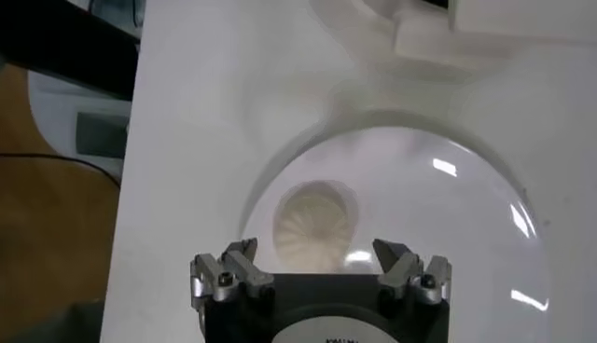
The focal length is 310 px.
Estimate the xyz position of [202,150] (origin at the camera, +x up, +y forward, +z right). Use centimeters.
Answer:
(2.5, 34.4, -11.2)

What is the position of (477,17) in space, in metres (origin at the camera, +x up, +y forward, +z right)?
(0.079, 0.153, 0.089)

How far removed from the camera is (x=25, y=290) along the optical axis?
1119mm

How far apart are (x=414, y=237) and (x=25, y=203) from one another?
4.588 feet

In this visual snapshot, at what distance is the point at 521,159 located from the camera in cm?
33.4

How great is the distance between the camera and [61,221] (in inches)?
44.35

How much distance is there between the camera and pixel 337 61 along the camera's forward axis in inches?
13.61

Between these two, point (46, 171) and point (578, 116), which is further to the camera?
point (46, 171)

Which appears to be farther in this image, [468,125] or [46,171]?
[46,171]

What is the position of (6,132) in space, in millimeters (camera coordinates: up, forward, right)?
(148, 1123, -1095)

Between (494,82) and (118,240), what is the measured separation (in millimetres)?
458

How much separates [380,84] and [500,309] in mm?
273

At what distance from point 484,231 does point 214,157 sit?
0.304 metres

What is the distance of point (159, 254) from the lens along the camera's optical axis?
338mm

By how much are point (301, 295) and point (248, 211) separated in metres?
0.199

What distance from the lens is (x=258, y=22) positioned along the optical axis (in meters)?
0.351

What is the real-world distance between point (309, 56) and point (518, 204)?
0.894 feet

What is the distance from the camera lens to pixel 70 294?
1122mm

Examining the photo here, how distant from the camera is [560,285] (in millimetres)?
326

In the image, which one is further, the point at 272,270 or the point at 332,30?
the point at 332,30

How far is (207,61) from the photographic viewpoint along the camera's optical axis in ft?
1.147
